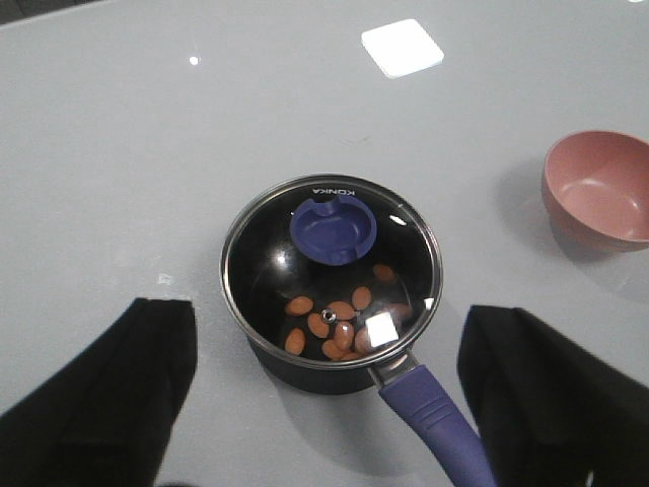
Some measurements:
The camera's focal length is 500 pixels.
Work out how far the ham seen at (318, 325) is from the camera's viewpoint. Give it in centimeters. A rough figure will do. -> Estimated at 41 centimeters.
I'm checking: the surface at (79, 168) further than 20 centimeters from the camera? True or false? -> true
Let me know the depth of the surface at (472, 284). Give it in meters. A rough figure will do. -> 0.47 meters or so.
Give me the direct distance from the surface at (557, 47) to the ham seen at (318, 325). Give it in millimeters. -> ~525 millimeters
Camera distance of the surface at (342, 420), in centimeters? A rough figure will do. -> It's 40 centimeters away.
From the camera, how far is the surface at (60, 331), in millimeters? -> Approximately 441 millimeters.
